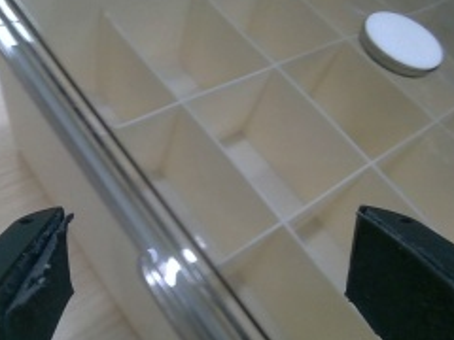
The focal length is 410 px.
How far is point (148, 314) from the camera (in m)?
0.14
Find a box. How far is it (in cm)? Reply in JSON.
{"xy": [297, 140], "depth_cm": 20.1}
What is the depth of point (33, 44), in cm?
11.9
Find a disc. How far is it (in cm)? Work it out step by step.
Location: (400, 42)
Opposite edges: (363, 26), (440, 64)
Size in pixels = sqrt((440 - 363)^2 + (64 - 26)^2) = 86 px
Actual size: about 3.5 cm
Distance = focal length * actual size / size in pixels = 410 * 3.5 / 86 = 16.7 cm
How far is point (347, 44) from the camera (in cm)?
21.8
